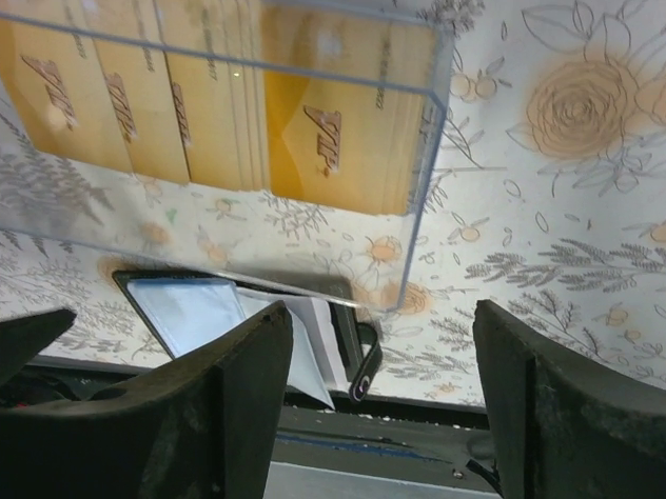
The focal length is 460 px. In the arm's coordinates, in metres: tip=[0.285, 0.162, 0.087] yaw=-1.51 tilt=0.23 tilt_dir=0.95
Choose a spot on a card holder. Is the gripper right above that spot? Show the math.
Card holder: pixel (356, 335)
Spot straight below the gripper: (415, 171)
Error right in the picture ≈ -0.031 m
Error up in the picture ≈ -0.120 m
Picture right, in the arm's axes = (cos(yaw), sin(yaw)) = (cos(-1.51), sin(-1.51)) = (0.061, -0.998)
Picture up, in the arm's axes = (-sin(yaw), cos(yaw)) = (0.998, 0.061)
Move = error right × picture right + error up × picture up = -0.031 × (0.061, -0.998) + (-0.120) × (0.998, 0.061) = (-0.122, 0.024) m
Target = tip + move = (0.285, 0.162) + (-0.122, 0.024) = (0.163, 0.186) m
Length of the move = √((-0.122)² + 0.024²) = 0.124 m
Lined up (within 0.02 m)? 0.124 ≥ 0.02, so no
